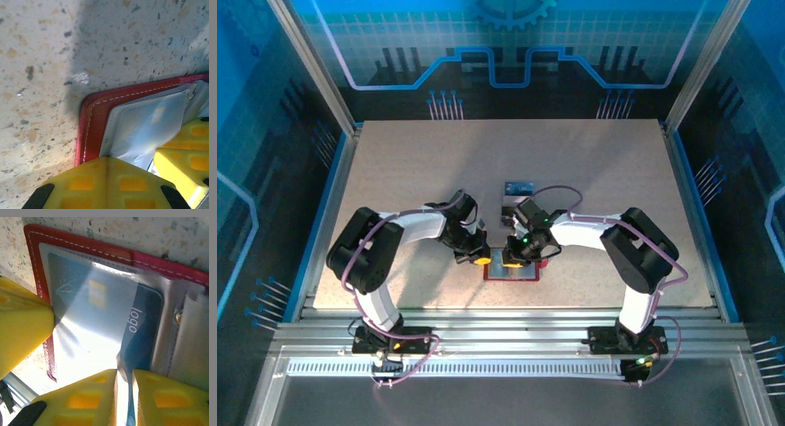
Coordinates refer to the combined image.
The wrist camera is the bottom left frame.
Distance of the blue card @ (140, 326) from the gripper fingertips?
3.0 centimetres

